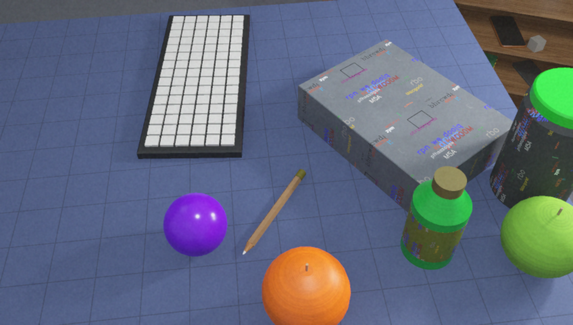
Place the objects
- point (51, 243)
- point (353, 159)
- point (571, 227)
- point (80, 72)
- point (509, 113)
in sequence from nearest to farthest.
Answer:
point (571, 227), point (51, 243), point (353, 159), point (509, 113), point (80, 72)

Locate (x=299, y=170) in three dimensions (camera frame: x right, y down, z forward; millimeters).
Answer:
(16, 9, 650)

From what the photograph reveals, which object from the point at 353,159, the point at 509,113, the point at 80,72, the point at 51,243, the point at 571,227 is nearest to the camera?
the point at 571,227

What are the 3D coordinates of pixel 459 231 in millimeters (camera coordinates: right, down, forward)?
(169, 68, 524)

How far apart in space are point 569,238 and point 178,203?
0.38m

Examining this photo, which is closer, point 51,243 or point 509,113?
point 51,243

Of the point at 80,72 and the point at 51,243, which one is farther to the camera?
the point at 80,72

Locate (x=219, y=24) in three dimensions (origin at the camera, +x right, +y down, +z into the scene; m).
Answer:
(-0.106, -0.218, 0.847)

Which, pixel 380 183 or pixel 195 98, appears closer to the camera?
pixel 380 183

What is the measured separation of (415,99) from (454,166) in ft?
0.36

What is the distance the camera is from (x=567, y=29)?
5.390ft

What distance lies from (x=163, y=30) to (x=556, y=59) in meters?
1.19

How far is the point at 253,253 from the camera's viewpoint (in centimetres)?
58.4

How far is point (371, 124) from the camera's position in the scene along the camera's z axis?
2.076 feet

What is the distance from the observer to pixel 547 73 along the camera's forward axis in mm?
545

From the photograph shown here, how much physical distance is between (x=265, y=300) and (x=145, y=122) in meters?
0.32

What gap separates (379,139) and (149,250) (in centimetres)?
28.5

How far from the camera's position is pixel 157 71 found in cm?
77.0

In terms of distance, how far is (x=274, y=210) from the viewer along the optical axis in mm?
611

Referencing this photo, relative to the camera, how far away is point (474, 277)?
56.3 centimetres

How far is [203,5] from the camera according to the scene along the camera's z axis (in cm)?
225.3

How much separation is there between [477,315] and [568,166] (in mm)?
175

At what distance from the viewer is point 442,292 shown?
0.55 metres
